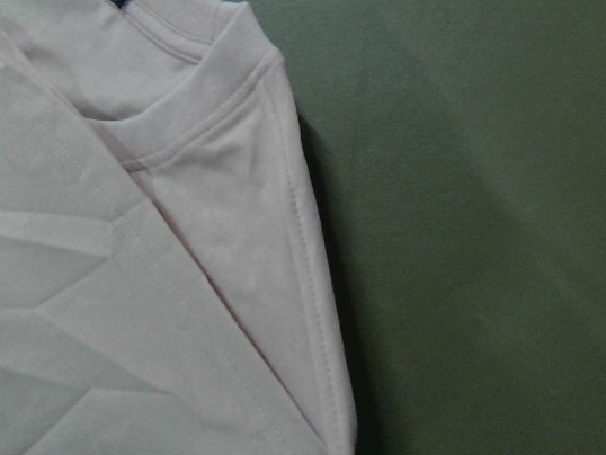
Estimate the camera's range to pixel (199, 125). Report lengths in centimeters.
around 20.4 centimeters
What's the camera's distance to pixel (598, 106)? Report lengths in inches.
around 7.4 inches
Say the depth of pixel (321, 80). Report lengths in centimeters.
around 20.0 centimeters
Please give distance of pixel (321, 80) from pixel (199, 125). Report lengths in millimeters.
around 51 millimeters
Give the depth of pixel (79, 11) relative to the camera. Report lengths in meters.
around 0.212 meters
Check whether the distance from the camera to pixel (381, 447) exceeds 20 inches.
no
